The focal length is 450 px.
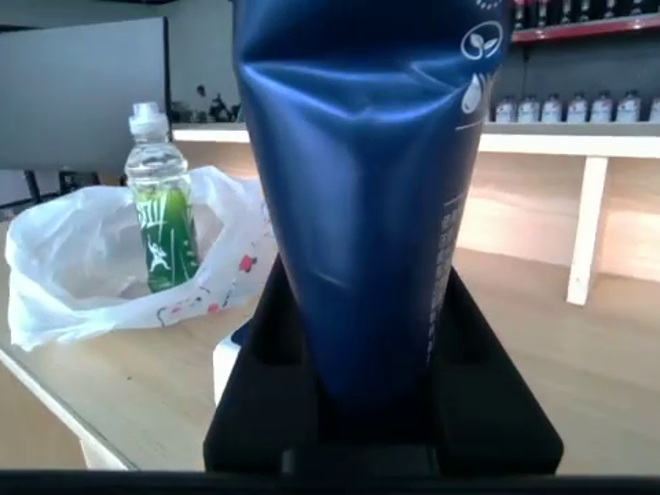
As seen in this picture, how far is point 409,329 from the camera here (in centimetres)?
6.9

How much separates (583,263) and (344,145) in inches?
19.32

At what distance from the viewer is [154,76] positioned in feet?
2.65

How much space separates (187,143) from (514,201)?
662 mm

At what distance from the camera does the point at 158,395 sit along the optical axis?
391mm

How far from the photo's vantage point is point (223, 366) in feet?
1.10

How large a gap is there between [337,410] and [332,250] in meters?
0.04

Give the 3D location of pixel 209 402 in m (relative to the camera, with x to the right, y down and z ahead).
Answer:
(-0.100, 0.129, 0.373)

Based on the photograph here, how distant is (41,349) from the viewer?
47.8 cm

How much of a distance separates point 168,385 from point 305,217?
39.4 cm

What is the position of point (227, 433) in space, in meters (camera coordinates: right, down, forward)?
(-0.016, 0.028, 0.068)

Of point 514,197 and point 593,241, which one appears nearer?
point 593,241

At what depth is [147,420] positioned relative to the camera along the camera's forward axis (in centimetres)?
36.6

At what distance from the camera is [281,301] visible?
9.6 centimetres

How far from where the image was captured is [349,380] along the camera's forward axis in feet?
0.25

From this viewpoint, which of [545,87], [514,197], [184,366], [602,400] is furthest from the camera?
[545,87]

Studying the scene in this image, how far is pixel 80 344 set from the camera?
48.1 centimetres

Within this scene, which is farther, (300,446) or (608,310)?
(608,310)

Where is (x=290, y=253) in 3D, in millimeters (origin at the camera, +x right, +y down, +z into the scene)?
(-6, 1, 66)

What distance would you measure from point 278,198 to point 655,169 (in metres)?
0.55

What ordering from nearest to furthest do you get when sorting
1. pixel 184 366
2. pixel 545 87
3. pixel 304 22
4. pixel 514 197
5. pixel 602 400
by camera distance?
pixel 304 22 < pixel 602 400 < pixel 184 366 < pixel 514 197 < pixel 545 87

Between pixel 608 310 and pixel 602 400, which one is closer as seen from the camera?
pixel 602 400

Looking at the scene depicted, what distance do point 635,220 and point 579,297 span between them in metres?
0.12
